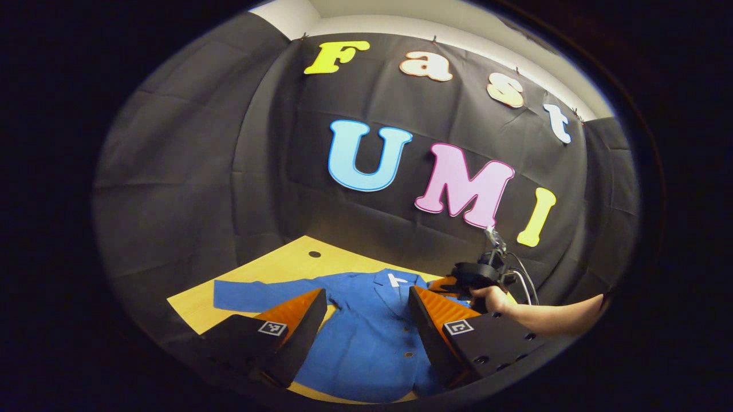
[request] which of the surface at [483, 122] and the surface at [320, 102] does the camera see from farther away
[reply] surface at [320, 102]
[request] Find the distance between the surface at [386, 85] and the camera. In centimeters, please. Leave out the unit.
[reply] 52.5
[request] How far away from the viewer does the surface at [476, 218] sit in centimeters? Leave out the unit.
[reply] 57.0
[request] How far into the scene is the surface at [474, 88], counting from the camera in centimeters? Leave out the unit.
[reply] 44.5
[request] Estimate the camera's range to the surface at [473, 242]. In centimeters, please. Leave out the unit.
[reply] 58.1
[request] What's the as-the-crow-flies distance from the surface at [386, 85] to the surface at [483, 122] in centimeters? Leave out the unit.
[reply] 38.3
[request] What's the 3D distance the surface at [473, 242] to the surface at [474, 88] in centimeters? Leave out the unit.
[reply] 66.2
[request] Distance of the surface at [477, 204] from the lens in centimeters? Leave out the unit.
[reply] 55.9
